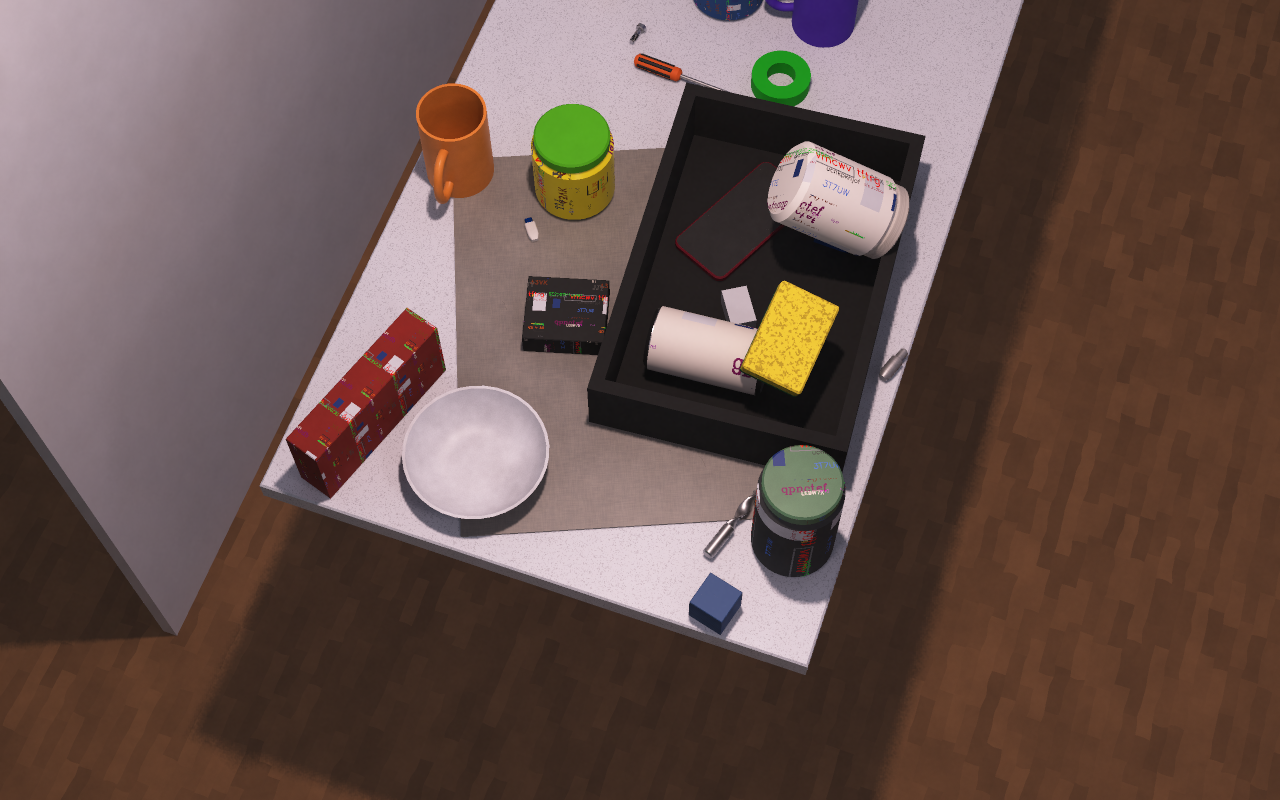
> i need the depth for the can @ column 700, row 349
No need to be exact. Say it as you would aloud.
one hundred eighty-two centimetres
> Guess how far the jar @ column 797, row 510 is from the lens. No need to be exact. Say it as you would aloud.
one hundred sixty-six centimetres
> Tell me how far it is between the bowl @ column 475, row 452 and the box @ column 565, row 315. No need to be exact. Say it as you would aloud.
seventeen centimetres
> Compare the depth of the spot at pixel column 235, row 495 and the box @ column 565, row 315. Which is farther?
the spot at pixel column 235, row 495
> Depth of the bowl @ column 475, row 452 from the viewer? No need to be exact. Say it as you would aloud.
one hundred eighty-four centimetres
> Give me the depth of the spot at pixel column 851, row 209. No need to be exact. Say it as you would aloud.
one hundred eighty-one centimetres
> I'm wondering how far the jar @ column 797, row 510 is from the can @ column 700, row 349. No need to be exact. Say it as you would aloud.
twenty-four centimetres
